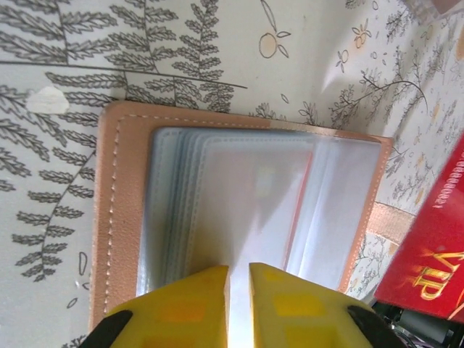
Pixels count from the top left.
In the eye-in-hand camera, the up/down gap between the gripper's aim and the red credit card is 23 millimetres down.
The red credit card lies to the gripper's right.
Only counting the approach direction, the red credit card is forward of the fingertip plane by 20 millimetres.
